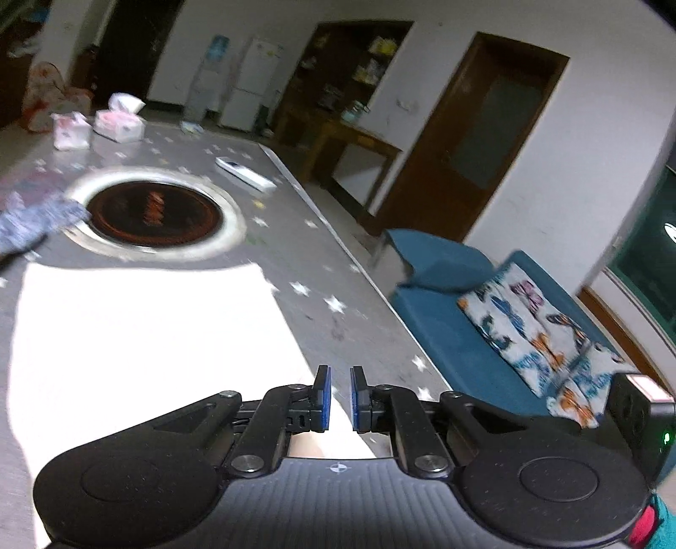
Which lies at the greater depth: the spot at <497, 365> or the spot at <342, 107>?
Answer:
The more distant is the spot at <342, 107>.
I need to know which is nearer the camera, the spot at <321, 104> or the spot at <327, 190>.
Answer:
Looks like the spot at <327, 190>.
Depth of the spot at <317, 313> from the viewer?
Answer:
1.3 ft, roughly.
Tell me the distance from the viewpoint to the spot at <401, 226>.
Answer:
The spot at <401, 226> sits about 8.2 ft away.
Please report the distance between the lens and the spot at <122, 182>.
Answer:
It's 1.4 ft away.
